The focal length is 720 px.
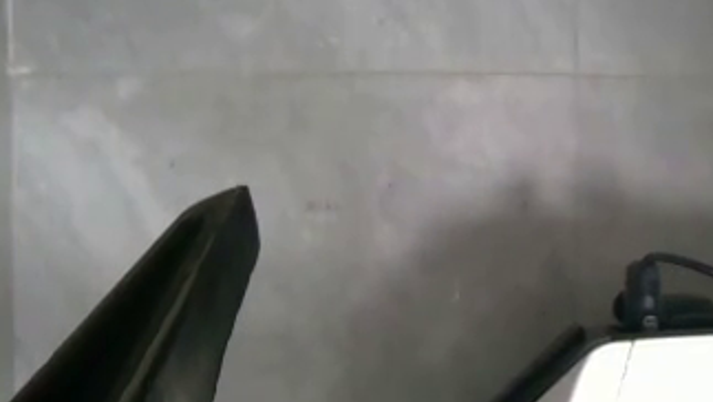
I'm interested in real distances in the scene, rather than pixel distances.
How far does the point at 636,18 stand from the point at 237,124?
0.404 meters

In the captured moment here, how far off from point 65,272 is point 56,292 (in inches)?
0.85

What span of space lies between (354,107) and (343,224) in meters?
0.114

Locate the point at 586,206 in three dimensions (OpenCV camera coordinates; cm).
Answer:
(22.7, 0.5, 69.0)

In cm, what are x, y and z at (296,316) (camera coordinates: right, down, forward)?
(-5.7, 11.5, 72.5)

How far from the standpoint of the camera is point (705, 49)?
67.4 cm

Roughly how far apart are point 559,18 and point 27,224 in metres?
0.555

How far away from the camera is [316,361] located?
28.48 inches

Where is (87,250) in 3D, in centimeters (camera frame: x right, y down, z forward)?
(-26.0, 5.1, 75.6)

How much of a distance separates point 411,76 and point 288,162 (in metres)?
0.147

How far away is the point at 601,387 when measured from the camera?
1.478ft

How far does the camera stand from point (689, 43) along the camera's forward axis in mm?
675

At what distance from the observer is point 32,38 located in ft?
2.497

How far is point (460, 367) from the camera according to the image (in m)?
0.707

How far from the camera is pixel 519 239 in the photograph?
0.698 meters

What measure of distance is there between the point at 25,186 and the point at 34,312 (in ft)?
0.405

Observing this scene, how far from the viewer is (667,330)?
455 mm

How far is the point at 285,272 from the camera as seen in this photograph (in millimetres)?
726
